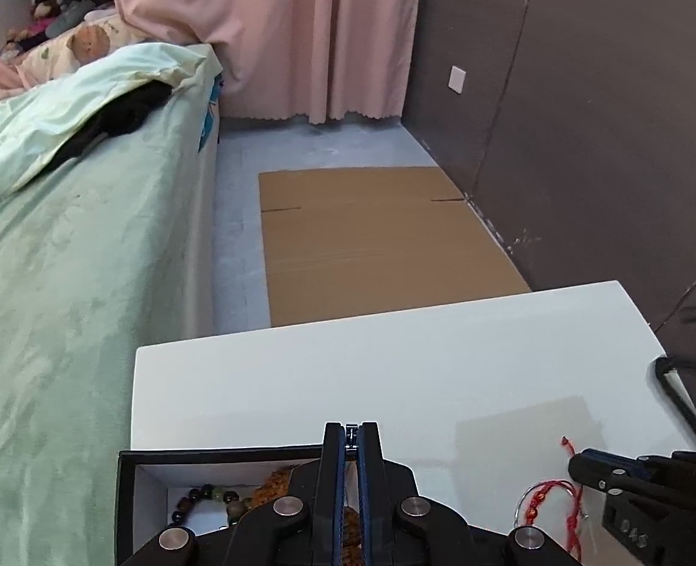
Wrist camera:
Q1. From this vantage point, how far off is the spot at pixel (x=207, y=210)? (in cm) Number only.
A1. 77.2

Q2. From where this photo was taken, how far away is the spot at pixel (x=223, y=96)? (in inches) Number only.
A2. 51.0

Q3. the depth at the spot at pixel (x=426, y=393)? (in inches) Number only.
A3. 8.5

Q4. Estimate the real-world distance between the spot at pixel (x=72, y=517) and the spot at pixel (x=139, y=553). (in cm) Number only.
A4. 16.7

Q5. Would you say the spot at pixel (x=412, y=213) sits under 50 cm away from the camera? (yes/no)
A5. No

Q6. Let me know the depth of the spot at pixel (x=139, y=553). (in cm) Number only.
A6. 5.1

